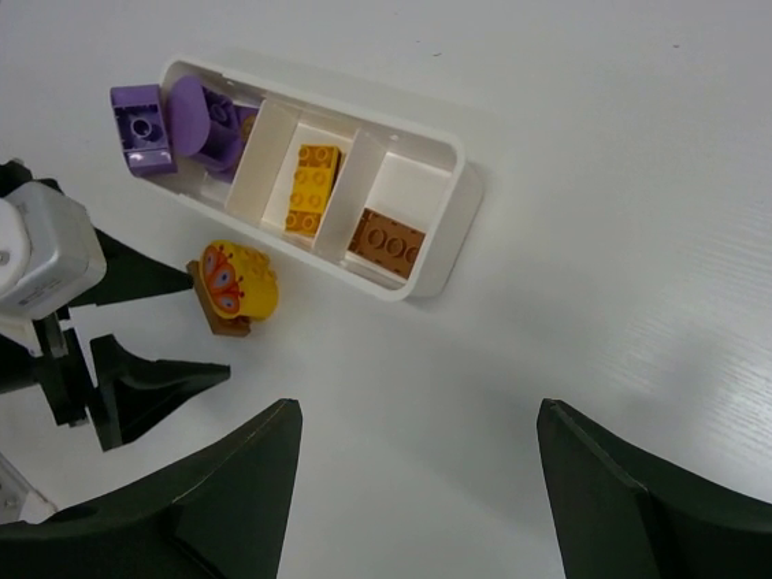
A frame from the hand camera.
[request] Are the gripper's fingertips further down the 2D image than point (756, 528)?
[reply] No.
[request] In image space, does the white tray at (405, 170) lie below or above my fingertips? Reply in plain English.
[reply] In the picture, the white tray at (405, 170) is above the fingertips.
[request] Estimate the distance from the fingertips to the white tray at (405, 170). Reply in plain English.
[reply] The separation between the fingertips and the white tray at (405, 170) measures 25.6 cm.
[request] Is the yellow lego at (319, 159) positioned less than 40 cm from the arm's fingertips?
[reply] Yes
